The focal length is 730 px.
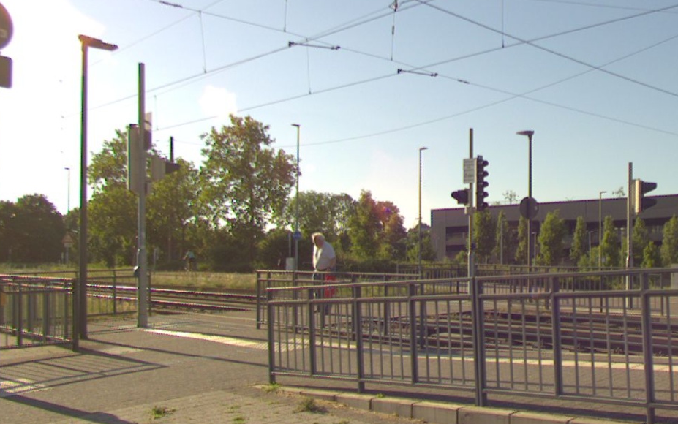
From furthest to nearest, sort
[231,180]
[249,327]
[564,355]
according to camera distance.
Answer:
[231,180], [249,327], [564,355]

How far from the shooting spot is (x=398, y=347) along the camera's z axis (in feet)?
31.7

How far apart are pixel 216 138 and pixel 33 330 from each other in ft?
143

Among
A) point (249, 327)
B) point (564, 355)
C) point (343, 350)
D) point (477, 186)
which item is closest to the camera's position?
point (564, 355)

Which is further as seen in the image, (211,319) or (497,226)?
(497,226)

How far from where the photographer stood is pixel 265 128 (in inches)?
2183

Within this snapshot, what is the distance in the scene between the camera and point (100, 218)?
2841 inches

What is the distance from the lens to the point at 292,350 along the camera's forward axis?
9.81m

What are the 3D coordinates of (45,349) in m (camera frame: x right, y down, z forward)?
(-3.98, 1.87, 10.82)

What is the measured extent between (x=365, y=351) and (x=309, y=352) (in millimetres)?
744

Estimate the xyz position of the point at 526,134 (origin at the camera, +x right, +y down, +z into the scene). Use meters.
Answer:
(5.04, -2.02, 19.17)

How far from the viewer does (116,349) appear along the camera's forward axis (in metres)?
10.8

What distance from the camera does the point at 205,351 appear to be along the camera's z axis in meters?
10.3

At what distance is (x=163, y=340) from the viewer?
1152 cm

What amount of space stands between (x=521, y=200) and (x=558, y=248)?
42832 mm

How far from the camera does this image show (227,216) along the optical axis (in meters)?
56.3

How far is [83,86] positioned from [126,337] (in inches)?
152

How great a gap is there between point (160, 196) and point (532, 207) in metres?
51.2

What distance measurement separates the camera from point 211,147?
2166 inches

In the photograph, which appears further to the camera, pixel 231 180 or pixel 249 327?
pixel 231 180

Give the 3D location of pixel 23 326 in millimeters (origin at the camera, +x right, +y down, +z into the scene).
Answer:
(-4803, 1741, 12196)

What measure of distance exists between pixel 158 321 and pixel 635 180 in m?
10.8

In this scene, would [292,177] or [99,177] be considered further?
[99,177]
